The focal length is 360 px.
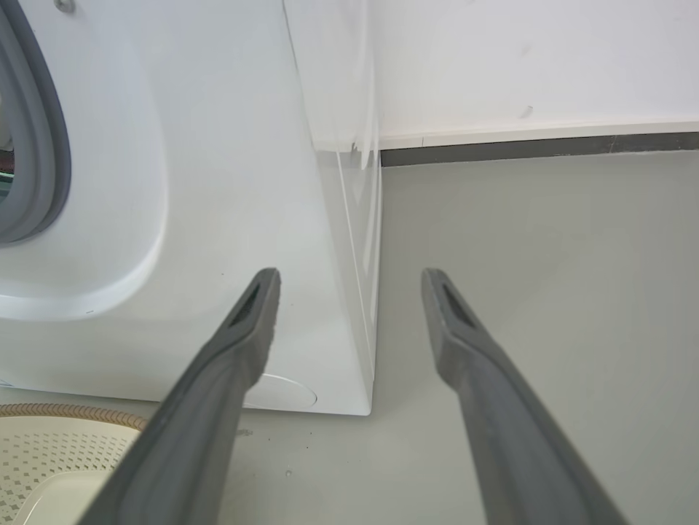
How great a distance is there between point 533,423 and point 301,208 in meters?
0.16

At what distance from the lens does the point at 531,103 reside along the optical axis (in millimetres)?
710

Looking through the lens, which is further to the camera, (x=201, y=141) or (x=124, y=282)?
(x=124, y=282)

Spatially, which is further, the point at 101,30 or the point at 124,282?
the point at 124,282

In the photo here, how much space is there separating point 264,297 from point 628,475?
0.49m

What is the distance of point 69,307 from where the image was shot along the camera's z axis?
323 millimetres

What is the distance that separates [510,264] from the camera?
603 mm

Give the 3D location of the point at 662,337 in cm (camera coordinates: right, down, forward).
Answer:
(42.5, 10.2, 47.8)

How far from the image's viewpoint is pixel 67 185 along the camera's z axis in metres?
0.23

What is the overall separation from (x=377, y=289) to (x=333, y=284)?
1.172ft

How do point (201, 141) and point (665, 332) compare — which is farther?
point (665, 332)

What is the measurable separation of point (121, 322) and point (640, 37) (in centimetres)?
88.9

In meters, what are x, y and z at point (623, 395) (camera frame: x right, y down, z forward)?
(0.339, 0.165, 0.437)

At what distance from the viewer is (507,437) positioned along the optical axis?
6.3 centimetres

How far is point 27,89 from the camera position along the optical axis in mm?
179

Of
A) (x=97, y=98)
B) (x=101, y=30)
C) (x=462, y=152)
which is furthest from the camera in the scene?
(x=462, y=152)

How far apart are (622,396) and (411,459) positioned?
0.896 feet

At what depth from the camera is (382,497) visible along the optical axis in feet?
1.32

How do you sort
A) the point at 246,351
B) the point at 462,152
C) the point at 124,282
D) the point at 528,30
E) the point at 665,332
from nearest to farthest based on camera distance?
the point at 246,351, the point at 124,282, the point at 665,332, the point at 528,30, the point at 462,152

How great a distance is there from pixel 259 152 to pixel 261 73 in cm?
3.8

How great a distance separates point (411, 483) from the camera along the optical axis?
1.334 feet

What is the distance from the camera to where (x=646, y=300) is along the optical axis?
0.52 metres

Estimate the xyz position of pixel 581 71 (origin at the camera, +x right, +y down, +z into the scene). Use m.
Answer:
(0.433, -0.357, 0.654)
